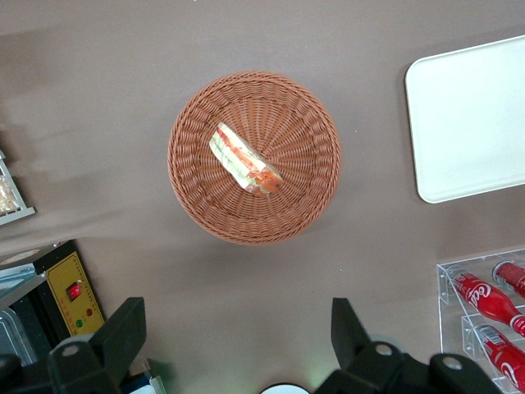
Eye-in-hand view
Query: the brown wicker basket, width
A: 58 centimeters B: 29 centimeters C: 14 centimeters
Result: B: 29 centimeters
